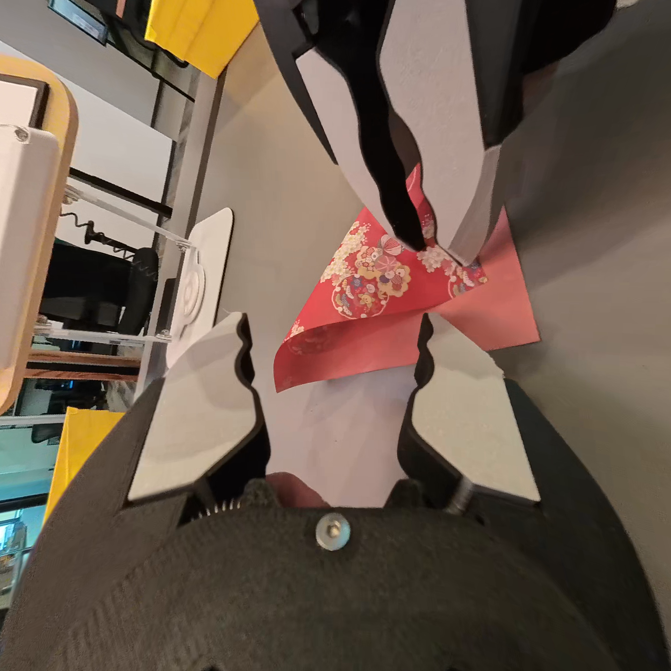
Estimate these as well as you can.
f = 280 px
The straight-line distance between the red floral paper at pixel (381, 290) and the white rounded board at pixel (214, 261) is 289 mm.
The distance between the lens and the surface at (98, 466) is 63 mm.
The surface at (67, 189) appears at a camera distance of 277 mm.
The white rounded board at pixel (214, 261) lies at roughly 364 mm from the camera.
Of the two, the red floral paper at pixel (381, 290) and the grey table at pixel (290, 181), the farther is the grey table.
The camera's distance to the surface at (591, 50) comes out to 111 mm.
